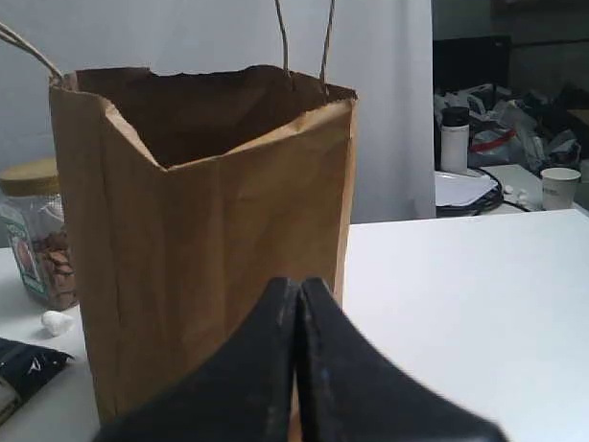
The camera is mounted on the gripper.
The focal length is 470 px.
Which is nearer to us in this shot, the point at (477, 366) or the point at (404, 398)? The point at (404, 398)
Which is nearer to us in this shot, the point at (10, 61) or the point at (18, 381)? The point at (18, 381)
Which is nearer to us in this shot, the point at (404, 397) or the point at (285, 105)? The point at (404, 397)
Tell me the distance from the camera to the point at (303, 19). 832 mm
